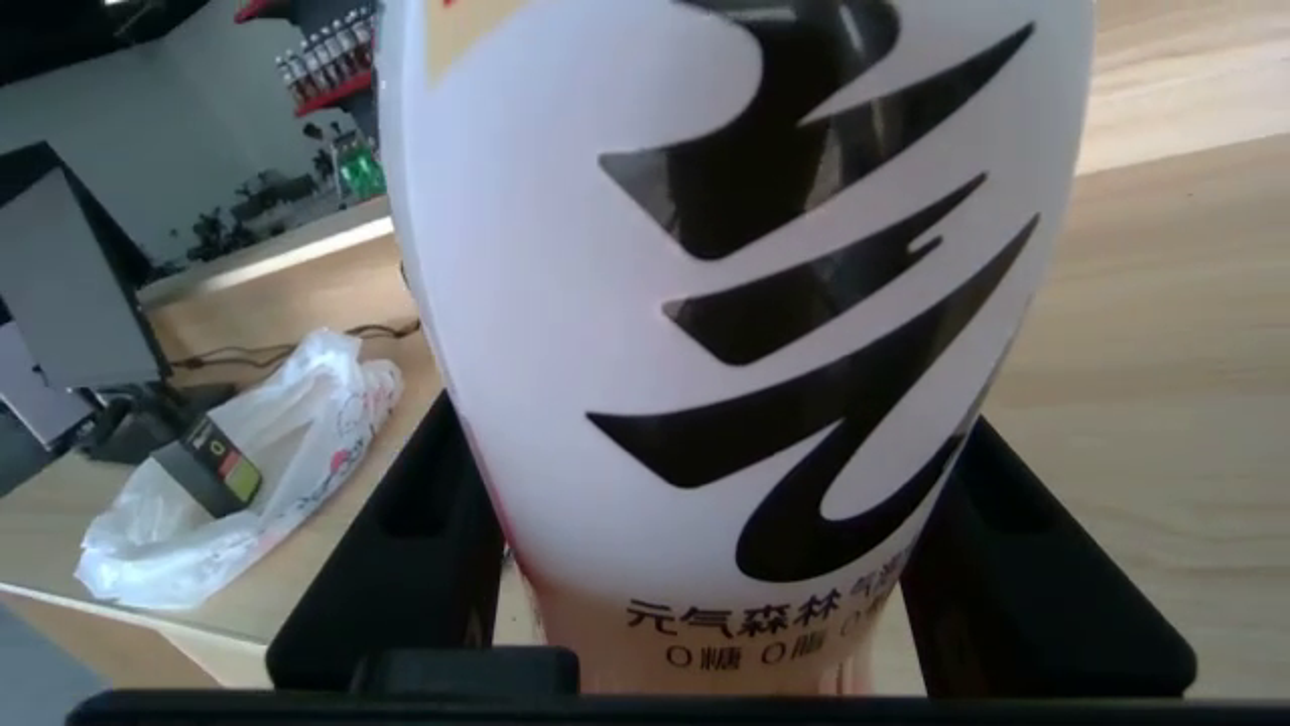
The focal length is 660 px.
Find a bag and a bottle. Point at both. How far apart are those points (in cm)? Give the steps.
Bag: at (164, 553), depth: about 51.4 cm
Bottle: at (728, 305), depth: about 5.7 cm
Offset across the image: about 41.8 cm
Depth offset = 51.4 - 5.7 = 45.7 cm
Distance = sqrt(offset across the image^2 + depth offset^2) = sqrt(41.8^2 + 45.7^2) = 61.9 cm
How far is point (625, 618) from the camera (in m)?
0.079
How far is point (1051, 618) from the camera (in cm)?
6.9
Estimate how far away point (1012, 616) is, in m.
0.070
